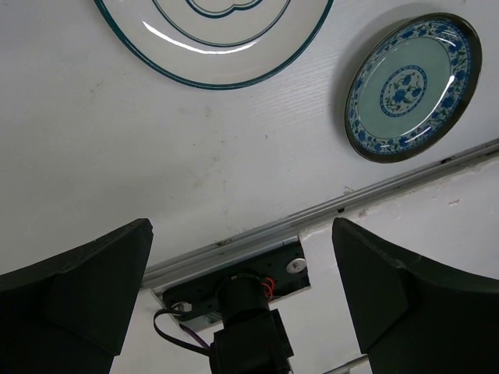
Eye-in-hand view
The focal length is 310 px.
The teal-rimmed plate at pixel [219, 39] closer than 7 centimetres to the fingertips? nope
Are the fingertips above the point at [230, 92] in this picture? nope
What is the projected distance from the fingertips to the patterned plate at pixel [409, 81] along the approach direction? 20.0 centimetres
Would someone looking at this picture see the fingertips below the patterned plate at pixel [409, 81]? yep
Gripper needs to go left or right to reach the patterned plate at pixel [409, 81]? right
